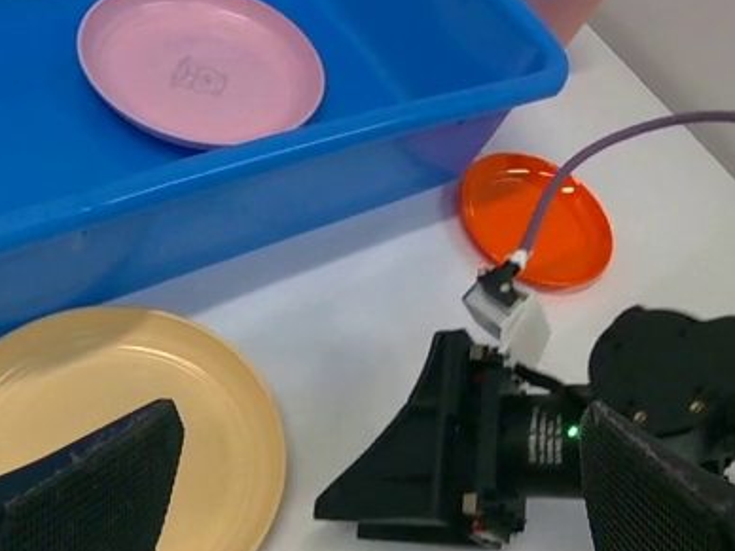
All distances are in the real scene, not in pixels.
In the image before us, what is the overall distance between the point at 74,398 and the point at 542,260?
0.396 meters

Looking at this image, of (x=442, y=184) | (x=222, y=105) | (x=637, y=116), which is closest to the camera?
(x=222, y=105)

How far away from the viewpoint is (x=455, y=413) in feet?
1.224

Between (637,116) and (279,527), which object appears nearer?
(279,527)

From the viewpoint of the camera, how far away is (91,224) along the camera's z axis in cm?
38.3

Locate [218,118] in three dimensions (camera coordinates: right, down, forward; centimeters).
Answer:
(-11.9, -12.6, 61.6)

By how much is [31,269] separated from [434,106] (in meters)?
0.270

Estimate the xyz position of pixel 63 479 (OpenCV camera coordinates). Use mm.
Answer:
(-41, 28, 101)

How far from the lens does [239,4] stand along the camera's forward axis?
2.267 ft

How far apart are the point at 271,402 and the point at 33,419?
143mm

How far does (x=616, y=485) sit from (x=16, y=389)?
0.419m

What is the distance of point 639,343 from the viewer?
0.305 metres

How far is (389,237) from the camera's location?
0.621 metres

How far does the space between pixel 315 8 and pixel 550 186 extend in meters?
0.298

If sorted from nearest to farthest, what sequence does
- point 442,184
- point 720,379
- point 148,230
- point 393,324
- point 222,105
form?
1. point 720,379
2. point 148,230
3. point 393,324
4. point 222,105
5. point 442,184

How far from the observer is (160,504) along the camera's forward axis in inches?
5.47

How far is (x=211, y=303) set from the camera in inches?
21.08

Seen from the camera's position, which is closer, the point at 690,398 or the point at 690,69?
the point at 690,398

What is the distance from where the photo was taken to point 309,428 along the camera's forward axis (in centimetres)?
50.1

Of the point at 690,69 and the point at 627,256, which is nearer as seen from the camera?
the point at 627,256

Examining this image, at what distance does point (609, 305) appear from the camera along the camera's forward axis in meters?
0.652

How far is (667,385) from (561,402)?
9.4 centimetres

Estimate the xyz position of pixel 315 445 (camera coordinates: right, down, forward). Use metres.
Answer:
(-0.035, 0.114, 0.494)
